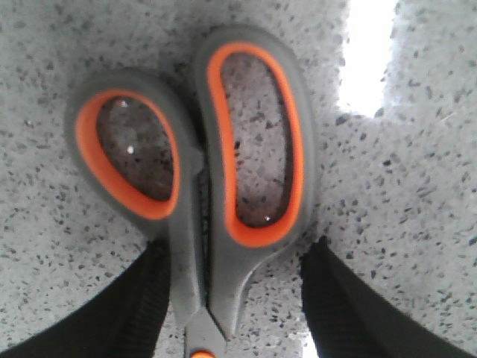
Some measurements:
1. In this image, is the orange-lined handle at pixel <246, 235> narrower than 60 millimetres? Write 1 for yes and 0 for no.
1
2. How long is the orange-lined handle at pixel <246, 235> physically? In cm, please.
6.3 centimetres.
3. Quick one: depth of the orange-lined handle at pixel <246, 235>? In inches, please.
Around 4.8 inches.
